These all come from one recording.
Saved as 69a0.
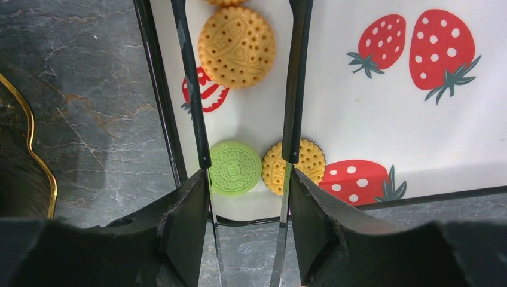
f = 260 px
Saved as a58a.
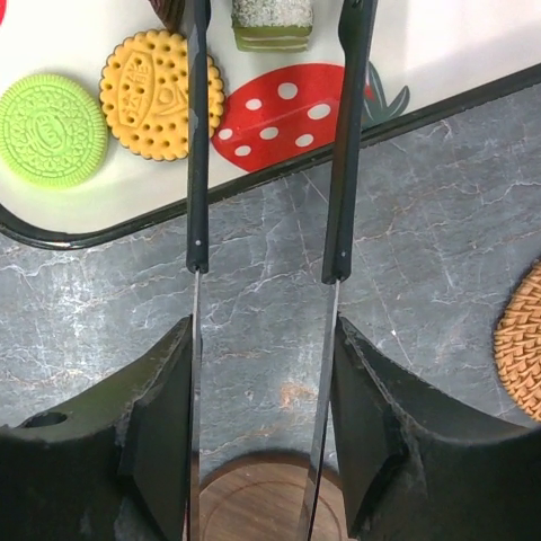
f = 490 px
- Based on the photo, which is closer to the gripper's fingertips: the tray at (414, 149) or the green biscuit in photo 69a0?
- The green biscuit.
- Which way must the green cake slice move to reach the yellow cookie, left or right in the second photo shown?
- Left.
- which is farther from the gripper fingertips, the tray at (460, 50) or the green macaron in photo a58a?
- The tray.
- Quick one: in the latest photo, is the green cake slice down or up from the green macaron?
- Up.
